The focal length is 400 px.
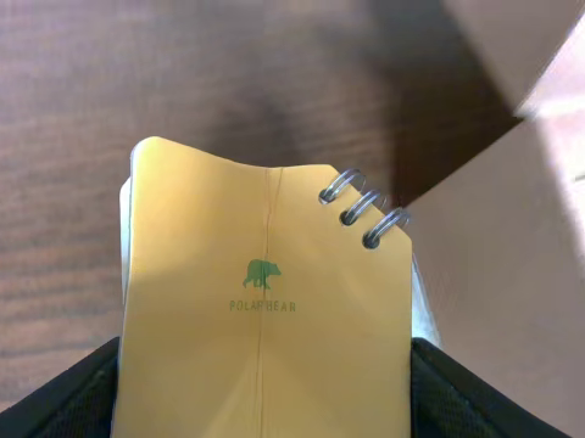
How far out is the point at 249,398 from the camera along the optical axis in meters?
0.079

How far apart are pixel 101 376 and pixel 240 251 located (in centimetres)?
3.6

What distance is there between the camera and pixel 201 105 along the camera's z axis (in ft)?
0.646

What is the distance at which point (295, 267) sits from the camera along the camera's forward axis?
3.42 inches

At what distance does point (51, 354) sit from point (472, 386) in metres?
0.168

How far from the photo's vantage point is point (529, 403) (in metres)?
0.176

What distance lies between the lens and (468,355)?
17.9 cm

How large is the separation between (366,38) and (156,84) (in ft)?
0.371

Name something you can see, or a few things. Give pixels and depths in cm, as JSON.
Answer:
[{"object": "small yellow spiral-bound notebook", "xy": [263, 292], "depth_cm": 8.5}]

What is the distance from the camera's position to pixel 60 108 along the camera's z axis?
0.190 m

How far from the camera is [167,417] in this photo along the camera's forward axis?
75mm

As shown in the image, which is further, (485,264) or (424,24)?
(424,24)

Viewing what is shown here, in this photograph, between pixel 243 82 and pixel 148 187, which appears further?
pixel 243 82

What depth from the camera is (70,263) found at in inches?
6.83

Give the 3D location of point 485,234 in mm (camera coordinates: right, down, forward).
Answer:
(91, 7, 192)

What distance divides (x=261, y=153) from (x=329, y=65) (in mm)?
61

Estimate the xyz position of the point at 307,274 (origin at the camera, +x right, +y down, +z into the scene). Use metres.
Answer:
(0.003, 0.012, 0.087)

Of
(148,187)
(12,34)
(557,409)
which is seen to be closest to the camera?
(148,187)
